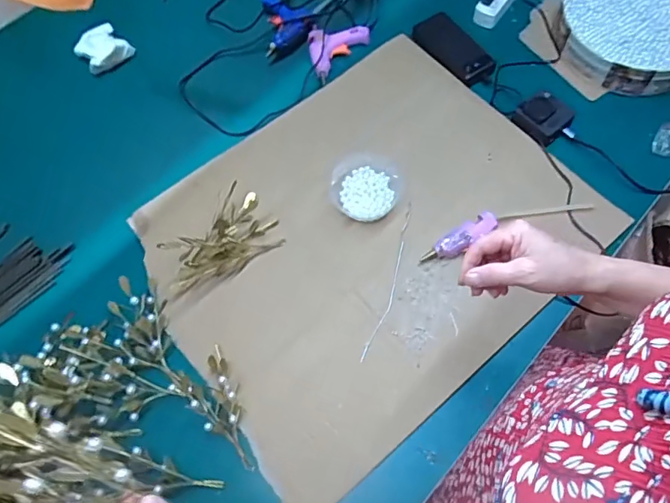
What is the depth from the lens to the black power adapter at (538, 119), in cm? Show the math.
Opposite edges: (522, 102), (561, 135)
Physical size across the line of sight ~ 8.3 cm
Size in the image = sqrt((561 - 522)**2 + (135 - 102)**2) = 51 px
Focal length ~ 490 px
Distance from the camera = focal length * physical size / size in the image = 490 * 8.3 / 51 = 79.7 cm
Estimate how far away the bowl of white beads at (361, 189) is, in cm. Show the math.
Opposite edges: (330, 188), (401, 188)
Physical size across the line of sight ~ 10.6 cm
Size in the image = 401 - 330 = 71 px
Distance from the camera = focal length * physical size / size in the image = 490 * 10.6 / 71 = 73.2 cm
